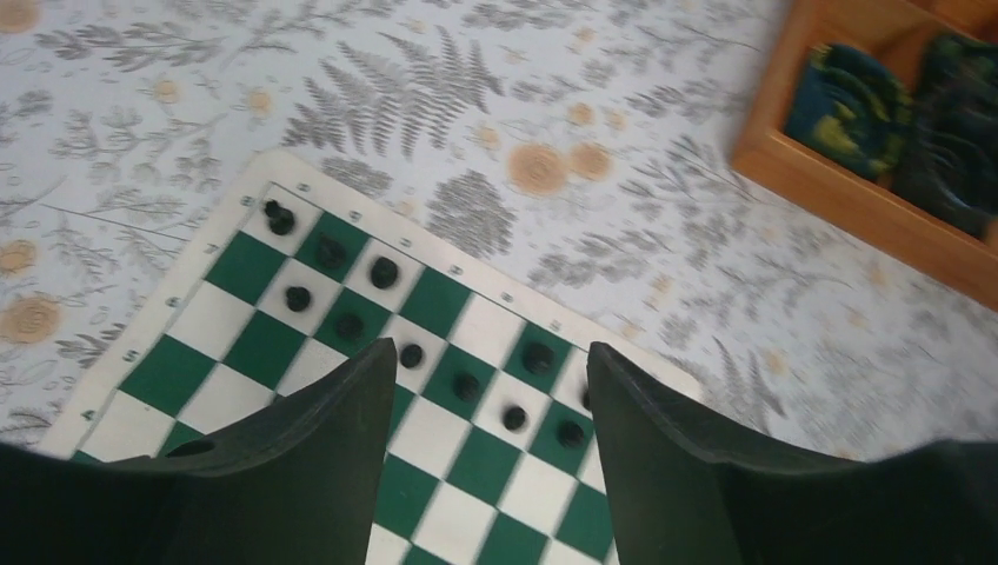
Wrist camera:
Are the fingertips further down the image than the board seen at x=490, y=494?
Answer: No.
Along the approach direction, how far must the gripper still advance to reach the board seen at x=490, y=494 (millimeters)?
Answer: Still 17 millimeters.
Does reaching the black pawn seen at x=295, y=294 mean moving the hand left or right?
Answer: Confirmed: left.
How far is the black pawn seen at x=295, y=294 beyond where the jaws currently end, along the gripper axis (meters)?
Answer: 0.110 meters in the pointing direction.
